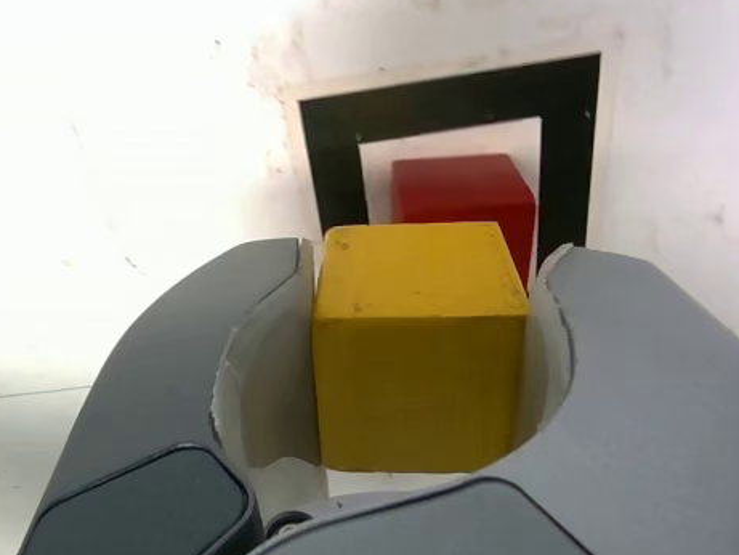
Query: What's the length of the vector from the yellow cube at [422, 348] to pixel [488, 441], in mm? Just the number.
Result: 24
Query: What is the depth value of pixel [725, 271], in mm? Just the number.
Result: 255
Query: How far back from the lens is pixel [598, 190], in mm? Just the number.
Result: 233
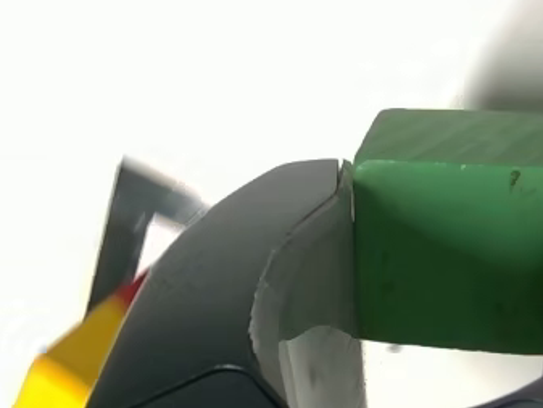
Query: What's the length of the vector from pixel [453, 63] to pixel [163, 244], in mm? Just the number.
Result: 135
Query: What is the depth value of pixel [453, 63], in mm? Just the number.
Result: 201
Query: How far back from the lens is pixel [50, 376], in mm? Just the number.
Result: 191
